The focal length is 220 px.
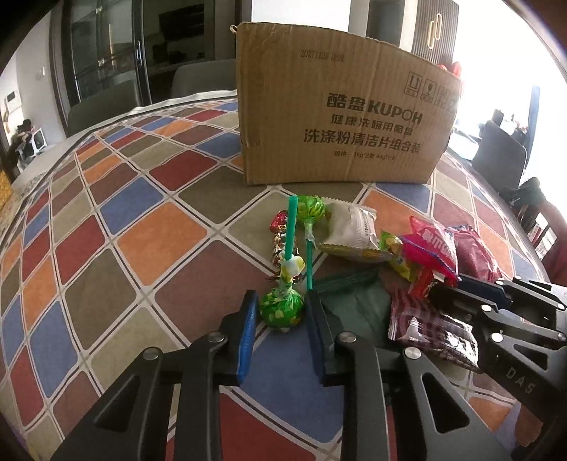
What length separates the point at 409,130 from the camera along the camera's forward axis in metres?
0.17

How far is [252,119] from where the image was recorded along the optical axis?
14.8cm

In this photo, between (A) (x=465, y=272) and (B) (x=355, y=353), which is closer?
(B) (x=355, y=353)

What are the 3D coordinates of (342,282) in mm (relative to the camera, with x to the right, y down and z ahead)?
(39, 26, 134)

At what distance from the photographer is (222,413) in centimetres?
8.7

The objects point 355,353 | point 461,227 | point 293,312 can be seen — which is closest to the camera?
point 355,353

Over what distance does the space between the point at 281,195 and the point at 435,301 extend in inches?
6.16

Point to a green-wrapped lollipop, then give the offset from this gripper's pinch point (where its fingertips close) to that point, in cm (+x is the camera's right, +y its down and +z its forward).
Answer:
(283, 309), offset (0.2, 0.0, -2.4)

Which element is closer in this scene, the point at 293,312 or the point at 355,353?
the point at 355,353

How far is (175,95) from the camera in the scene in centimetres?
52.1

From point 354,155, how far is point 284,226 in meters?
0.10

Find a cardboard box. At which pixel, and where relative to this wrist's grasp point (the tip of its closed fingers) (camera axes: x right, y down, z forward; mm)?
(340,121), offset (50, -135, 27)

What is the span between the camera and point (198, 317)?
123mm

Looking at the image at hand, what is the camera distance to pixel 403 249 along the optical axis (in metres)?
0.14

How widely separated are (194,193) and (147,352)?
0.542 ft

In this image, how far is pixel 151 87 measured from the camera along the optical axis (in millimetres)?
2191

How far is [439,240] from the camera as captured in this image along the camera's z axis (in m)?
0.13

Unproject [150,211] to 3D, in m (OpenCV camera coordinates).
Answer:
(-0.125, -0.029, 0.182)

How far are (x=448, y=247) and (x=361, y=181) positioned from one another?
0.395 ft
